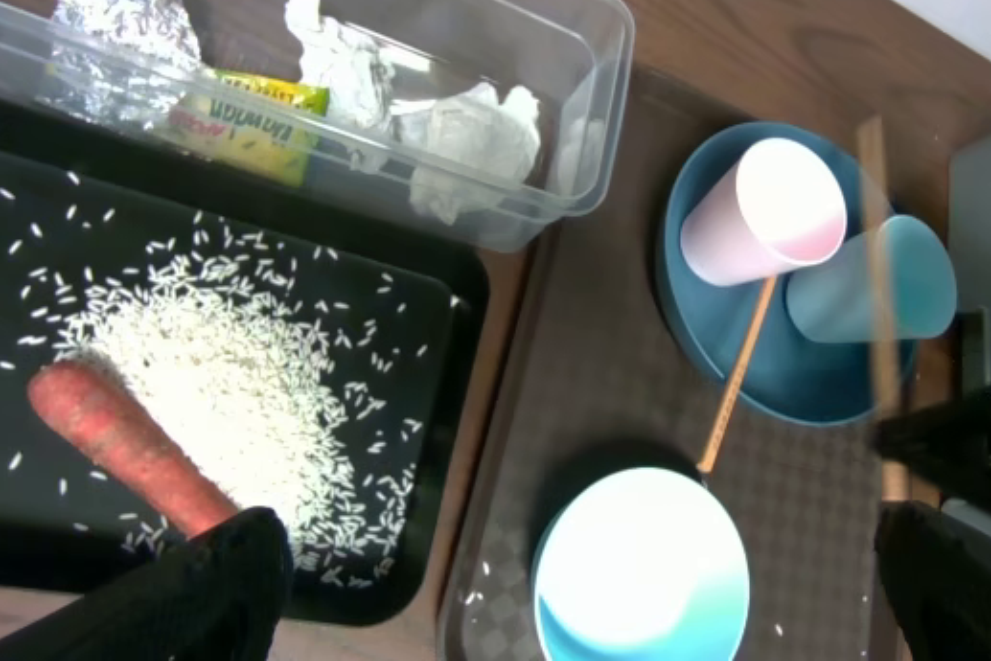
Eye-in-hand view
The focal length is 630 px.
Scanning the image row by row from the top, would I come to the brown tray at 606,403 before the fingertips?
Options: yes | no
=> yes
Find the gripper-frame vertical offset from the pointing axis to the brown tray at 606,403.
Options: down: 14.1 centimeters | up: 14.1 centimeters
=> down: 14.1 centimeters
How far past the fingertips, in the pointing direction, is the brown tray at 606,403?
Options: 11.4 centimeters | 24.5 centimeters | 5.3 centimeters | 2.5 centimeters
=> 24.5 centimeters
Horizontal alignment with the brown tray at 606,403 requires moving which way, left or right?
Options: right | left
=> right
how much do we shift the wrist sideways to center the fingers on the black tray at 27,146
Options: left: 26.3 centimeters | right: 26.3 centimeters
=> left: 26.3 centimeters
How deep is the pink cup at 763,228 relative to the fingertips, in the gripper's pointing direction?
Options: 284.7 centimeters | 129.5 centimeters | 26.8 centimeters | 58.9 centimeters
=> 26.8 centimeters
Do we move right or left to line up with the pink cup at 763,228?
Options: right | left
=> right
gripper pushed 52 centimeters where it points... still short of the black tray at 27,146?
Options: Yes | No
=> No
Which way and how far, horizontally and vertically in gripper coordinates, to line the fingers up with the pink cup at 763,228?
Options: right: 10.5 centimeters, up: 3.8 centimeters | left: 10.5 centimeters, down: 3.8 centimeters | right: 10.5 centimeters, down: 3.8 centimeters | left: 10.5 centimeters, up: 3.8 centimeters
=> right: 10.5 centimeters, down: 3.8 centimeters
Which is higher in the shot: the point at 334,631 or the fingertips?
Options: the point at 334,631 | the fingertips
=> the fingertips
